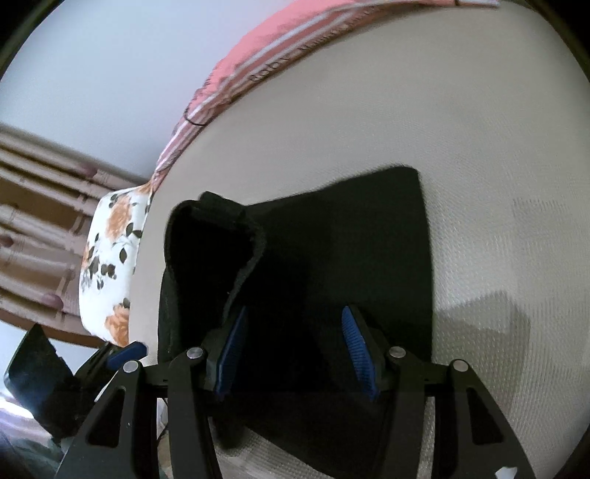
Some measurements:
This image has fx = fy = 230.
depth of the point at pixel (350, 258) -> Approx. 140 mm
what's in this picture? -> A robot gripper reaching toward a black cloth item on a beige bed-like surface, with a floral pillow off to the left.
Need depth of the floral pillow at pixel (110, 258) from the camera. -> Approx. 628 mm
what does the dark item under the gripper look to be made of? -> It looks like soft fabric.
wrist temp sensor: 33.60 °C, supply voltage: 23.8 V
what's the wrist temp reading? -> The wrist temp is 33.60 °C.
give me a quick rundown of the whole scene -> A two-fingered gripper is positioned over a piece of black cloth lying on a beige surface that looks like a bed. A white pillow with orange flowers and a pink striped cloth are along the far edge. Slatted furniture, possibly a headboard, is visible on the left.
